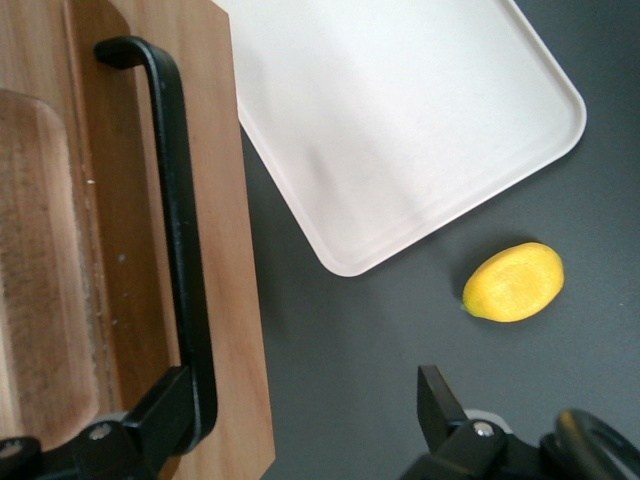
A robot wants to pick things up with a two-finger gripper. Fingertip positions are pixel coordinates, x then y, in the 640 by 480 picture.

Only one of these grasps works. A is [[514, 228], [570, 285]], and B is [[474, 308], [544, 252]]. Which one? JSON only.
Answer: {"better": "A", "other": "too_narrow"}

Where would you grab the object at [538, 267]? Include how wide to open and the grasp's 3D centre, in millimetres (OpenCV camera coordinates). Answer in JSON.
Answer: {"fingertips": [[477, 249], [539, 315]], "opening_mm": 75, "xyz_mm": [159, 36, 333]}

